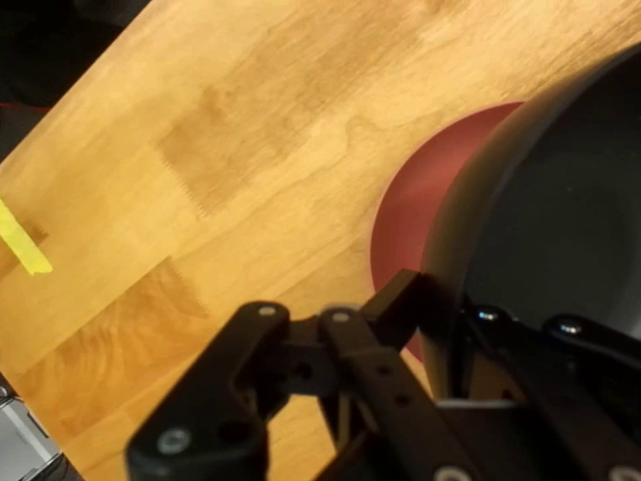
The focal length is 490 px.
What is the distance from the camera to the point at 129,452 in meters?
0.082

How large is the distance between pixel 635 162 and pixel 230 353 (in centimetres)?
16.1

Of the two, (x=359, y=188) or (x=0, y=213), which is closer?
(x=359, y=188)

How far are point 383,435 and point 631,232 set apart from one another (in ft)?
0.517

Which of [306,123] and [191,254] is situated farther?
[191,254]

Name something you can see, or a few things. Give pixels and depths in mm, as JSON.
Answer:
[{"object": "black bowl", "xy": [591, 200], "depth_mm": 182}, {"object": "brown bowl", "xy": [408, 214], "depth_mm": 290}]

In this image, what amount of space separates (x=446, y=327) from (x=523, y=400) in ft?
0.130

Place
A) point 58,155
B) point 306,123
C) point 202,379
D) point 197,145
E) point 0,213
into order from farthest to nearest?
point 0,213, point 58,155, point 197,145, point 306,123, point 202,379

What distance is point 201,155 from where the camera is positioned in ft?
1.224

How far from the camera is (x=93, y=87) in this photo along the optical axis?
1.259 ft

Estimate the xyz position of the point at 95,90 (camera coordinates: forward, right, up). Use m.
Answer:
(0.383, -0.175, 0.116)

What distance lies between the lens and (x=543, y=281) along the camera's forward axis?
18.8cm

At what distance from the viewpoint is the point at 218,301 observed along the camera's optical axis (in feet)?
1.306

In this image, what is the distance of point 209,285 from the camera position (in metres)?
0.397

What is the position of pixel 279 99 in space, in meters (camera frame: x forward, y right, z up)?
(0.348, -0.029, 0.100)

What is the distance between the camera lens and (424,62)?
1.043 feet

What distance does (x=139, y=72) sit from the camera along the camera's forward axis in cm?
37.1

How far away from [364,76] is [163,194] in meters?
0.180
